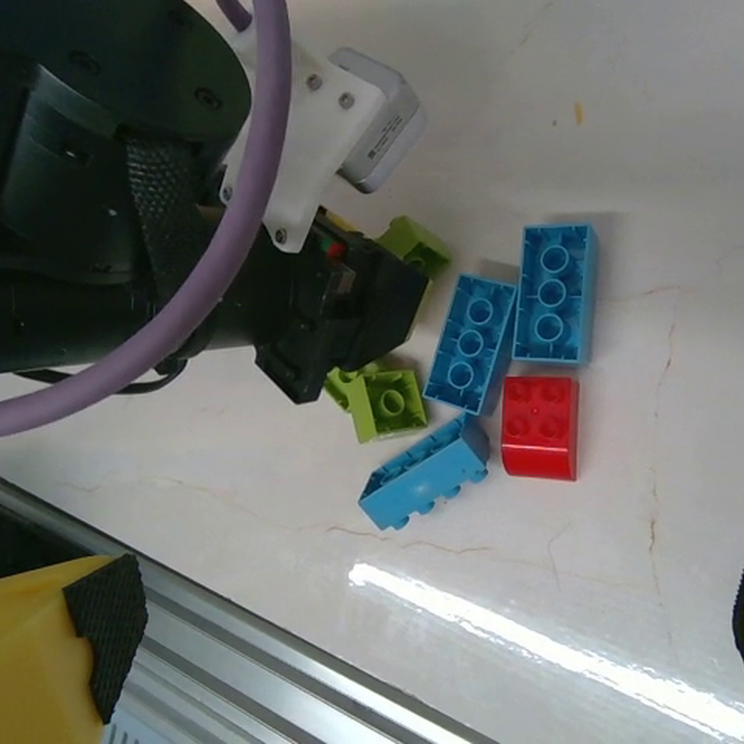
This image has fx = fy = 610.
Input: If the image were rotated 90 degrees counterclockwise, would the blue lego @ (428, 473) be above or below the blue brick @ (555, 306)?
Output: below
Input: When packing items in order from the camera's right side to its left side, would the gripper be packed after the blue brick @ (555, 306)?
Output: yes
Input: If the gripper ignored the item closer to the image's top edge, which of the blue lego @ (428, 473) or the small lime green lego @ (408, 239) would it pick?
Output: the blue lego
